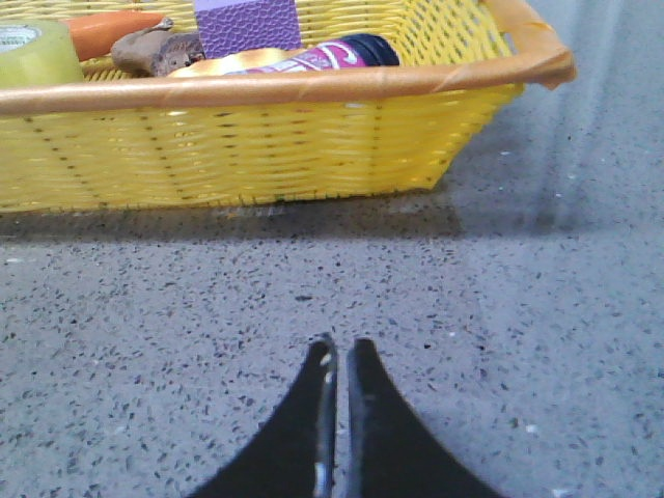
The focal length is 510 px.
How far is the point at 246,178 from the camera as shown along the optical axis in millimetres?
208

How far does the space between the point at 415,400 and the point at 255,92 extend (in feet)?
0.349

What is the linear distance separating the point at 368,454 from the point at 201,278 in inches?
5.70

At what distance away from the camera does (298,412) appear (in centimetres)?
8.3

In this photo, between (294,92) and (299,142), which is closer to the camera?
(294,92)

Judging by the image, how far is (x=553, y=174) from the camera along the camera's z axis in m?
0.248

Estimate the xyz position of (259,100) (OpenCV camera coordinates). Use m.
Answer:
(-0.024, -0.044, 0.161)

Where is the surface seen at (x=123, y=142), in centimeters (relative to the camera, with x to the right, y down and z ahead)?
(-7.7, -3.5, 18.7)

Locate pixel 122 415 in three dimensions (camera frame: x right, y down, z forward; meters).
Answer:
(-0.064, 0.054, 0.155)

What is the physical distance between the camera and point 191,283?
200 mm

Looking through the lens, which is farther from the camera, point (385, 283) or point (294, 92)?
point (385, 283)

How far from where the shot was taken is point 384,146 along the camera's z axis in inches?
7.38

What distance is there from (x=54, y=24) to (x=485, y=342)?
1.016 feet

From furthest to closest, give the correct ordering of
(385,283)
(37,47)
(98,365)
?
(37,47)
(385,283)
(98,365)

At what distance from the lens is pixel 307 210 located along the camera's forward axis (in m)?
0.236

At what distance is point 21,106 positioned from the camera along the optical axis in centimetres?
16.8

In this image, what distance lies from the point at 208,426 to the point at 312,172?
10.1 cm

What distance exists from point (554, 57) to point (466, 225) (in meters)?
0.083

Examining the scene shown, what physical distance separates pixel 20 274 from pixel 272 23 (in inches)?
7.53

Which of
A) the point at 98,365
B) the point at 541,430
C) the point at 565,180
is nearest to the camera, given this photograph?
the point at 541,430

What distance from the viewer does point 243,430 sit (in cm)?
14.9

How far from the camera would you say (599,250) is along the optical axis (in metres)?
0.202

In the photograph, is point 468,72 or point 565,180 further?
point 565,180
